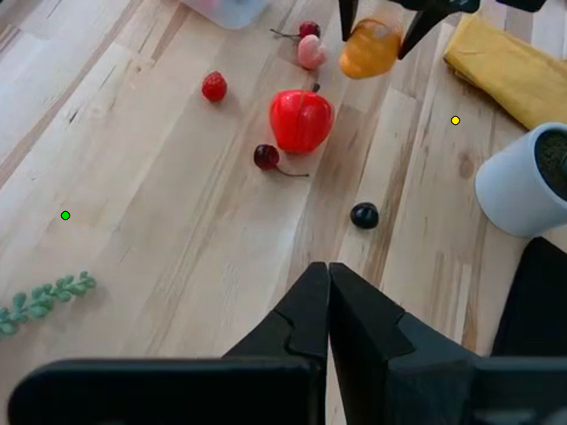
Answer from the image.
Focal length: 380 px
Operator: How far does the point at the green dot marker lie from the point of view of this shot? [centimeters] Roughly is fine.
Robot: 30 centimeters.
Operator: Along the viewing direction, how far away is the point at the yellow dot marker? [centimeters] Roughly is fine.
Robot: 43 centimeters.
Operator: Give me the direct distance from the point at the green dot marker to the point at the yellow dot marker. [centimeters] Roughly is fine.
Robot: 40 centimeters.
